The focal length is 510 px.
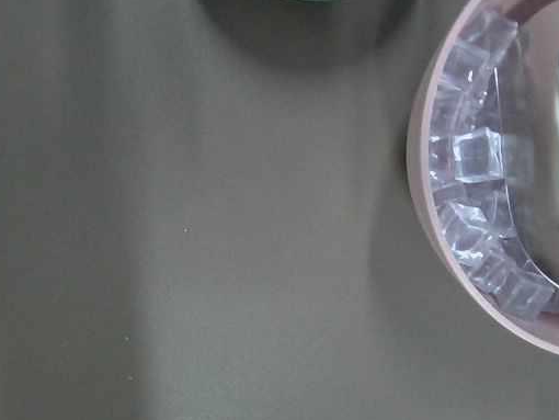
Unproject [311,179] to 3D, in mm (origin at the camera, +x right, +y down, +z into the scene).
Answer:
(20, -19, 318)

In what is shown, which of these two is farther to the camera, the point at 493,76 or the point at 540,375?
the point at 540,375

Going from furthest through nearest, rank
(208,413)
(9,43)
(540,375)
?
1. (540,375)
2. (208,413)
3. (9,43)

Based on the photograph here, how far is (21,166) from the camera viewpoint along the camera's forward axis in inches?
11.71

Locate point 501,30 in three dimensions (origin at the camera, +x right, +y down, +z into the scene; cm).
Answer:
(11.3, -9.1, 26.1)

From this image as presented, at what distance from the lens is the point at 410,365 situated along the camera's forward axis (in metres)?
0.332

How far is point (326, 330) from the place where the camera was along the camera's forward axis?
0.324 m

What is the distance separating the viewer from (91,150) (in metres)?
0.302

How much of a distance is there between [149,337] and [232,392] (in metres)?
0.063

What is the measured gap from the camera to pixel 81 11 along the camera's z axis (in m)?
0.297

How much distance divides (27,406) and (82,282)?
0.276 feet

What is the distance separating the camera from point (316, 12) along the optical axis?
1.023ft

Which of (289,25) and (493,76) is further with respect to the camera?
(289,25)

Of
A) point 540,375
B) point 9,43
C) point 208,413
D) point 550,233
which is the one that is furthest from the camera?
point 540,375

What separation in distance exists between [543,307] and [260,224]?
16.3cm

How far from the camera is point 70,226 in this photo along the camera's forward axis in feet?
0.993

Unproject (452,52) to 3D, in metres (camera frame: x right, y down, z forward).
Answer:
(0.084, -0.077, 0.249)

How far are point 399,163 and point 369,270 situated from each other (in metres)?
0.070

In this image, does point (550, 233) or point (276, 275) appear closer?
point (550, 233)

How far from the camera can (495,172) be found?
0.261 meters

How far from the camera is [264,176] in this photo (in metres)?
0.314

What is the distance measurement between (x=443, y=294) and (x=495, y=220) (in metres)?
0.087

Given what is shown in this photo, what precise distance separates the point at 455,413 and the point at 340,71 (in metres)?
0.237
